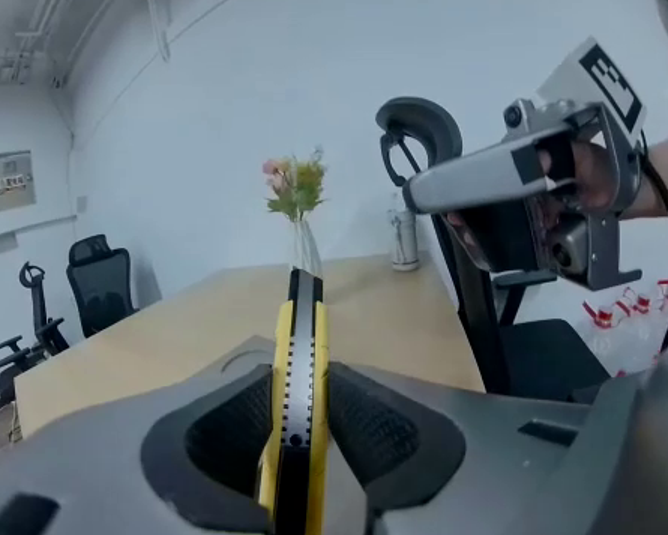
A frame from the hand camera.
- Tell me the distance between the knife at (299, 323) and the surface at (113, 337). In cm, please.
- The straight-line distance between the knife at (299, 323) and the surface at (113, 337) is 76.7 cm.
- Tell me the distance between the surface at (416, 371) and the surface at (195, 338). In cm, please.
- The straight-line distance between the surface at (416, 371) and the surface at (195, 338) is 47.4 cm.
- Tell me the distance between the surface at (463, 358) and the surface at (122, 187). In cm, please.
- The straight-line distance between the surface at (463, 358) and the surface at (122, 187) is 207.7 cm.
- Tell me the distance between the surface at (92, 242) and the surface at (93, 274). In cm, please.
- The straight-line distance between the surface at (92, 242) and the surface at (93, 274) is 22.1 cm.
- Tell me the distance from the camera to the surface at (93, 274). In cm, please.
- The camera depth at the surface at (93, 274) is 103.5 cm.
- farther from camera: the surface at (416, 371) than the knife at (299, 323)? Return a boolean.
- True
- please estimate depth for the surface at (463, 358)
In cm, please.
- The distance between the camera and the surface at (463, 358) comes out to 31.0 cm.
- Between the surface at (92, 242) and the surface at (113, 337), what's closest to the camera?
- For the surface at (92, 242) versus the surface at (113, 337), closer to the camera is the surface at (113, 337).
